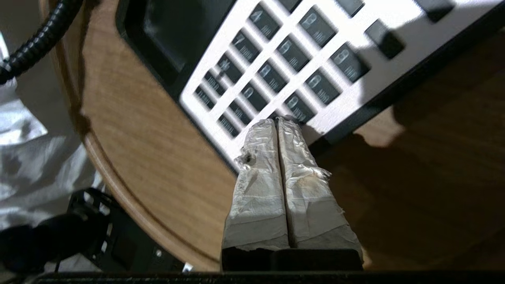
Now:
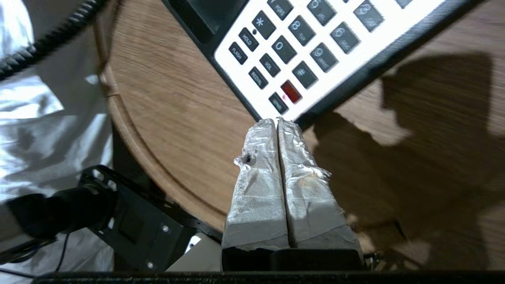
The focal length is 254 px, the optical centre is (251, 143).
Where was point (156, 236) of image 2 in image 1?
[150, 262]
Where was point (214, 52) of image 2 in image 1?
[181, 93]
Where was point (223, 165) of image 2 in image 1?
[204, 207]
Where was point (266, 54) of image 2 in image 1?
[236, 100]
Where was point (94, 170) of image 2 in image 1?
[84, 193]
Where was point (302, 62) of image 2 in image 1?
[277, 113]
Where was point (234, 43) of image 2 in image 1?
[201, 85]
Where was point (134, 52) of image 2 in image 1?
[103, 84]
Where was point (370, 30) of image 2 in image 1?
[355, 82]
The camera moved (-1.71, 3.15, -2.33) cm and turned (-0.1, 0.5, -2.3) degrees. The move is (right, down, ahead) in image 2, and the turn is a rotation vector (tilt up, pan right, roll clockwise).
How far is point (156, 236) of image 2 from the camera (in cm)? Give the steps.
Same point in image 1: (150, 262)
Lens distortion: small
With the camera's turn undone = (150, 262) rotated by (0.1, -0.5, 2.3) degrees = (143, 258)
Shift in y = 258 − 236 = 22 px
Pixels from centre = 258 − 143 = 115 px
Depth = (focal length × move down − pixels from centre × move ahead) ÷ shift = (254 × 3.15 − 115 × (-2.33)) ÷ 22 = (800.1 − (-267.95)) ÷ 22 = 1068.05 ÷ 22 = 48.5 cm
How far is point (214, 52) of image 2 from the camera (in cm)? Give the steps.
Same point in image 1: (181, 93)
Lens distortion: small
With the camera's turn undone = (181, 93) rotated by (0.1, -0.5, 2.3) degrees = (181, 90)
Shift in y = 90 − 52 = 38 px
Pixels from centre = 90 − 143 = -53 px
Depth = (focal length × move down − pixels from centre × move ahead) ÷ shift = (254 × 3.15 − (-53) × (-2.33)) ÷ 38 = (800.1 − 123.49) ÷ 38 = 676.61 ÷ 38 = 17.8 cm
